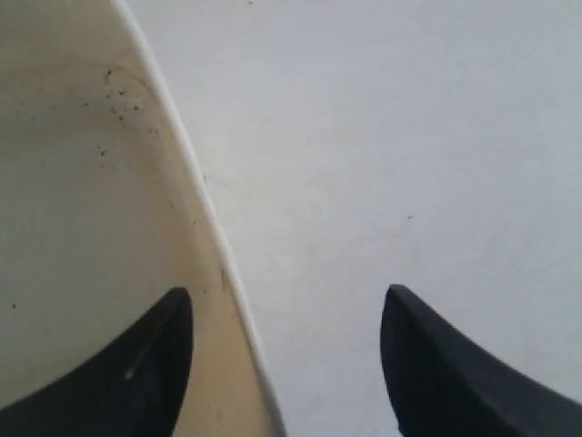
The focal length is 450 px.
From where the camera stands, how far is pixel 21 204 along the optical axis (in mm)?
190

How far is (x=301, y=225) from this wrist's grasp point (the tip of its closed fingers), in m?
0.103

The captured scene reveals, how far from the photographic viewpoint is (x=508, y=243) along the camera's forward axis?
0.764 ft

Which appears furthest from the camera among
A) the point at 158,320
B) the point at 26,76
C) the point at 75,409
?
the point at 26,76

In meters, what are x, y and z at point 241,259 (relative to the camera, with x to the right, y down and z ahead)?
(-0.024, 0.030, 0.223)

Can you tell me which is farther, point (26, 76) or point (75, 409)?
point (26, 76)

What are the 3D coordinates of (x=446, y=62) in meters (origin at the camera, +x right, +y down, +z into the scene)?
(0.077, -0.068, 0.223)

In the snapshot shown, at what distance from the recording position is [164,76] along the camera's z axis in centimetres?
21.2

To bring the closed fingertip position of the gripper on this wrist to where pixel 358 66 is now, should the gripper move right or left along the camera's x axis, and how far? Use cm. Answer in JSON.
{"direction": "right", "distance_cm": 3.4}

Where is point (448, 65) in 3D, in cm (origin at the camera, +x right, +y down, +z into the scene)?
(7.9, -6.7, 22.4)

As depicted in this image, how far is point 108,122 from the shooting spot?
200 mm

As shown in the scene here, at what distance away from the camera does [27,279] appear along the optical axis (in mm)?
190

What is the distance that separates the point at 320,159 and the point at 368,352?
10.1 cm

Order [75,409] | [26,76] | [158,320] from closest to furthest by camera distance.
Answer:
[75,409] < [158,320] < [26,76]

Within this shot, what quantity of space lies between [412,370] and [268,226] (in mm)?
138

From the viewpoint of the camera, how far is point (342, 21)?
21.7 centimetres

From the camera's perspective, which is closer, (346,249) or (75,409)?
(75,409)

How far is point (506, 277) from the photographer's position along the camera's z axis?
0.768ft

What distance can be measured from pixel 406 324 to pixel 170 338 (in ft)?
0.165

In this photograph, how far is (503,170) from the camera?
0.754 ft

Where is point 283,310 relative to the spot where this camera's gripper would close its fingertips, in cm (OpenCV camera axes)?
(-0.3, 2.3, 10.2)

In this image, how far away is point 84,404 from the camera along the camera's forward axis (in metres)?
0.066

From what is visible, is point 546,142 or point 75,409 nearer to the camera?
point 75,409

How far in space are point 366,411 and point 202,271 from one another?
4.35 inches

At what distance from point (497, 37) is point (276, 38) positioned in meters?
0.110

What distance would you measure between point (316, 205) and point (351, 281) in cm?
4.3

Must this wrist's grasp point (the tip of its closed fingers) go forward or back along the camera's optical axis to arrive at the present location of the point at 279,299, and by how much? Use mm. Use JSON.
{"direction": "forward", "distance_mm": 102}
